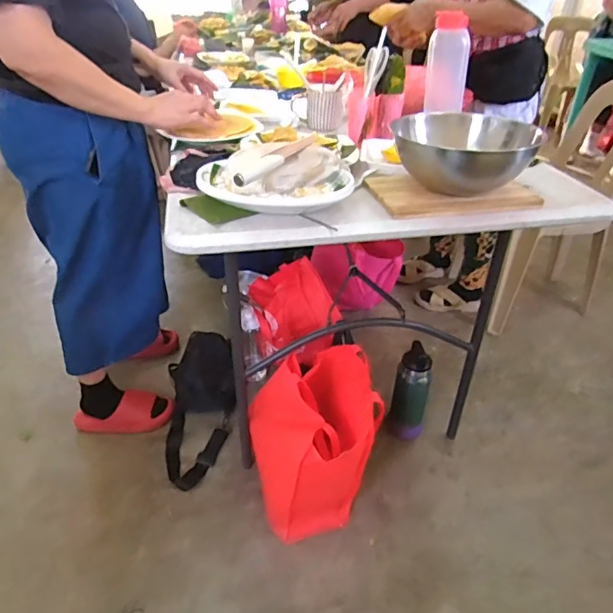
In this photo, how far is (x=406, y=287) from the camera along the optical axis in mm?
2079

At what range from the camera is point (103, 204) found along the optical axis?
1.102 meters

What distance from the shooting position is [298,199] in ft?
2.558

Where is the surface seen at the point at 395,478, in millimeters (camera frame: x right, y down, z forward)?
(254, 490, 1422)

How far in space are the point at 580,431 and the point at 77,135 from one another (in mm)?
1520

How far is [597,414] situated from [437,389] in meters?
0.488

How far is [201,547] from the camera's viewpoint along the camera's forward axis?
112.6 cm

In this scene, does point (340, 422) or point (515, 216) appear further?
point (340, 422)

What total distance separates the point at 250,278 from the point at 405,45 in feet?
3.115

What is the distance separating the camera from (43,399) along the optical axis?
1517 millimetres

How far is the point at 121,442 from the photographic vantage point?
1.380 metres

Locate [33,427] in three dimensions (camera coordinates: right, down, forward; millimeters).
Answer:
(-785, 349, 1436)

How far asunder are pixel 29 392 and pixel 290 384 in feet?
3.093

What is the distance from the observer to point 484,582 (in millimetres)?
1099

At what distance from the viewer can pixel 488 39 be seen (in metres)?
1.509

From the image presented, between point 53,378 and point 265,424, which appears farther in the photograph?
point 53,378

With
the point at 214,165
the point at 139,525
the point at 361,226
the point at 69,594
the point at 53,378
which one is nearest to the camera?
the point at 361,226

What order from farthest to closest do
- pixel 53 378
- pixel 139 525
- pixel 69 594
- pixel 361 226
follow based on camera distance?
pixel 53 378 → pixel 139 525 → pixel 69 594 → pixel 361 226

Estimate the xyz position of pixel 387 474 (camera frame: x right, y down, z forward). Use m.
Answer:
(0.232, 0.479, 1.428)

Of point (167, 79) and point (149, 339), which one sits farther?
point (149, 339)

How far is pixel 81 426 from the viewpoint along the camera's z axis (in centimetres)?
141.9

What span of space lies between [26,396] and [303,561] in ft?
3.249

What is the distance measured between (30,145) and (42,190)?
10.0 centimetres
